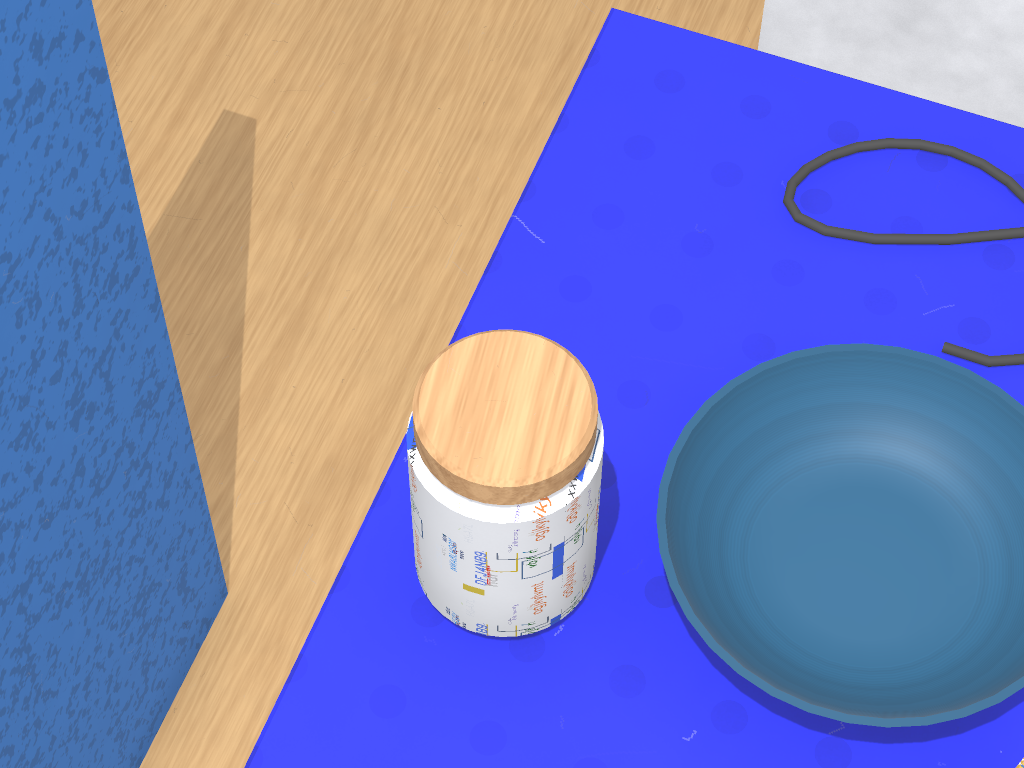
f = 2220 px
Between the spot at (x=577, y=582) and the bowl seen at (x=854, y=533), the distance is 104 mm.
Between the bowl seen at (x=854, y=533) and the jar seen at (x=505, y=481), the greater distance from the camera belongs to the bowl.
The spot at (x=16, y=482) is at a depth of 1157 mm.
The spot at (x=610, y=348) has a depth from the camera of 819 mm.
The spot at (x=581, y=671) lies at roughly 749 mm from the camera.
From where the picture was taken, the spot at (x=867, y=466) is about 787 mm away.
